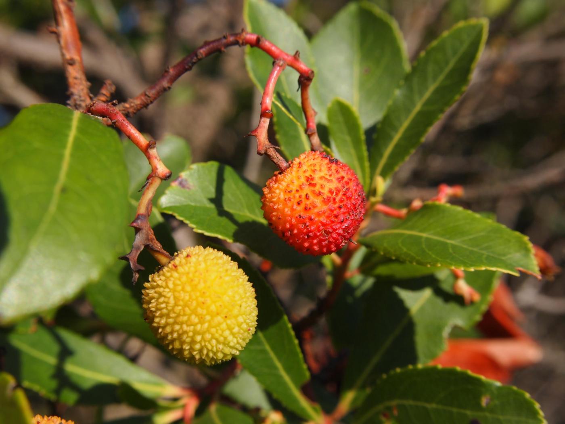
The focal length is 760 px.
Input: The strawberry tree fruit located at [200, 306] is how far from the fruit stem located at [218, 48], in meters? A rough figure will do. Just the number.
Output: 0.05
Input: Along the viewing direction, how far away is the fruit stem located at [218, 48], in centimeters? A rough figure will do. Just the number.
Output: 13
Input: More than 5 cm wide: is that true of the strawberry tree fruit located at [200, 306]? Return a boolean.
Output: False
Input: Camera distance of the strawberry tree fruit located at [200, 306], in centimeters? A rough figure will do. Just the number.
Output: 12
